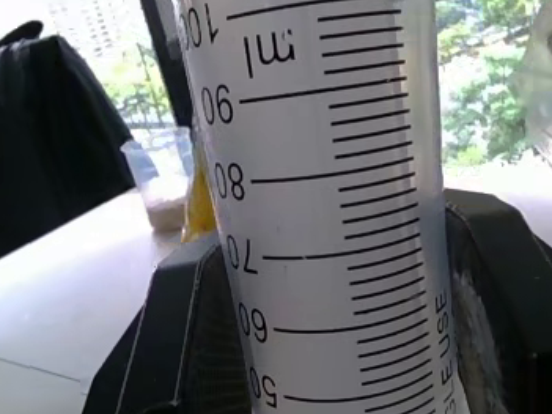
Is it pixel (21,266) or pixel (549,62) that's farther from the camera?
A) pixel (21,266) B) pixel (549,62)
A

What's the camera's distance to pixel (340,162)?
A) 4cm B) 8cm
B

how far away is pixel (268,348) from the camera in this shot
A) 19cm B) 41cm C) 4cm D) 9cm
D

